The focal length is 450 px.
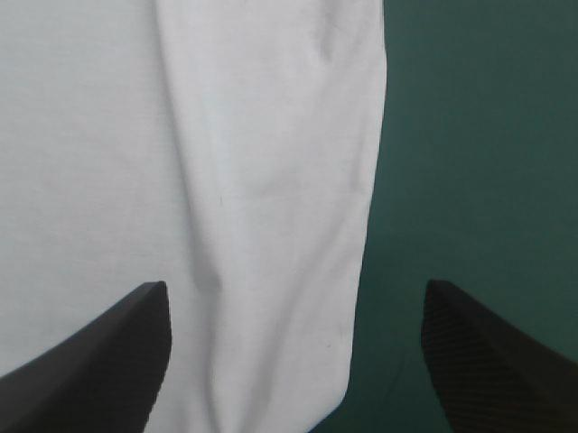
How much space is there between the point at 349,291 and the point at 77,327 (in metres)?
0.16

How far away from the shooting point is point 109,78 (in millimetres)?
268

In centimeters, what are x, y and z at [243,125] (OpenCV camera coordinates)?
(-2.6, -4.1, 26.0)

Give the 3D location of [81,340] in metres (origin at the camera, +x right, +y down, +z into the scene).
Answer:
(-0.040, 0.028, 0.088)

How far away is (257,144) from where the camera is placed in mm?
263

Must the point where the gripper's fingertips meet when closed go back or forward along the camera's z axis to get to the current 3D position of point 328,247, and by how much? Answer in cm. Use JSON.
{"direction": "forward", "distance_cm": 13.8}

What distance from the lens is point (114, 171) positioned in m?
0.26

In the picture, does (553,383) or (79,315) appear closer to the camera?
(553,383)

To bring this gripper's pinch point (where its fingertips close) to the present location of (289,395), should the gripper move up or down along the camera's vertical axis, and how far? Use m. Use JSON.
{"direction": "down", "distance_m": 0.081}

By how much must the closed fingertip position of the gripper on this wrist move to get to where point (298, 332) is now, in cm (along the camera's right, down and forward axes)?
(0.5, 4.7, 13.6)

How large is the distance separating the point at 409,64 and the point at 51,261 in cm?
24.1

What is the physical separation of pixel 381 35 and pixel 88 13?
176mm

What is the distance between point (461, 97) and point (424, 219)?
7.4 cm

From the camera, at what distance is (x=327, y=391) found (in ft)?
0.83

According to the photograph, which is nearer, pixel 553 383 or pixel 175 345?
pixel 553 383

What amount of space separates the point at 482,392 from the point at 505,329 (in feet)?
0.04

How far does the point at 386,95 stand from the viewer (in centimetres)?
26.3

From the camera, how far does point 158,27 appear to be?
0.27 meters

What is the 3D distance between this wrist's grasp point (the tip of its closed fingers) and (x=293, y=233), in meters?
0.14

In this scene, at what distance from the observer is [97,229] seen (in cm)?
26.4

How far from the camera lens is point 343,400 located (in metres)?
0.25

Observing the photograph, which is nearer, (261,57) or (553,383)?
(553,383)

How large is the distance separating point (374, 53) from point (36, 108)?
204 mm

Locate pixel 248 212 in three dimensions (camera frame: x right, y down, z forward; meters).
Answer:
(-0.023, 0.010, 0.262)

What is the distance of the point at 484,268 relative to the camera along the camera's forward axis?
0.25 m
